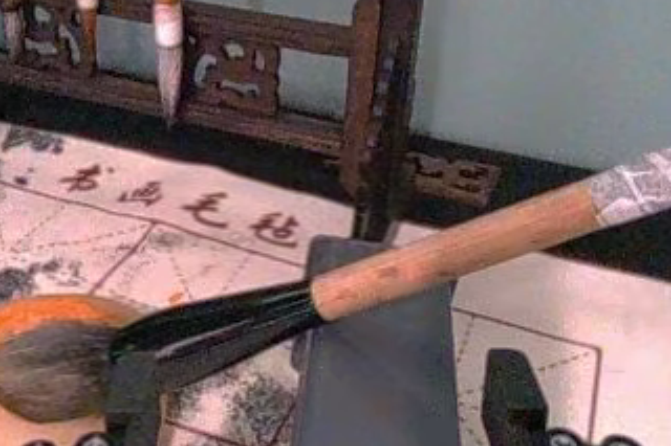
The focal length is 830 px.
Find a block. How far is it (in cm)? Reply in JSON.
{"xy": [374, 419], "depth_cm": 22.2}
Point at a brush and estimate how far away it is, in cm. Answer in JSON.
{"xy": [460, 248], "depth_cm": 21.3}
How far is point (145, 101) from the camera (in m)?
0.380
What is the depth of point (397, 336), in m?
0.248
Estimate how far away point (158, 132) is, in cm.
46.3
